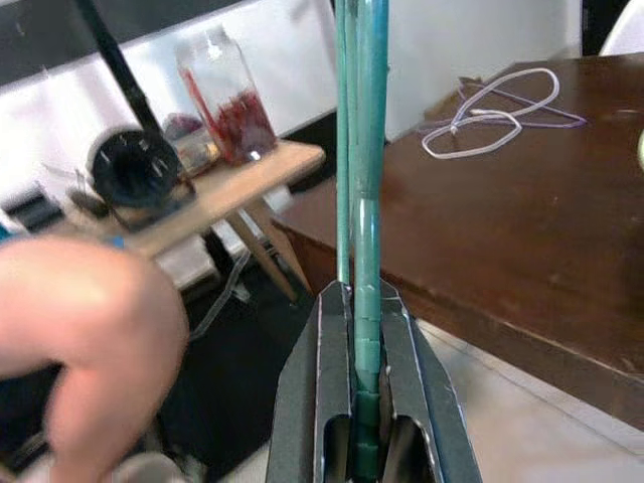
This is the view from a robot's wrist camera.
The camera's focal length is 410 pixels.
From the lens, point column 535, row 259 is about 38 cm away.
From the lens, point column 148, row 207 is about 82 cm away.
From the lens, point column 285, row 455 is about 6 cm away.
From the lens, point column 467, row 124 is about 74 cm away.
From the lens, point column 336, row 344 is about 8 cm away.
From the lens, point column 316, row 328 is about 8 cm away.
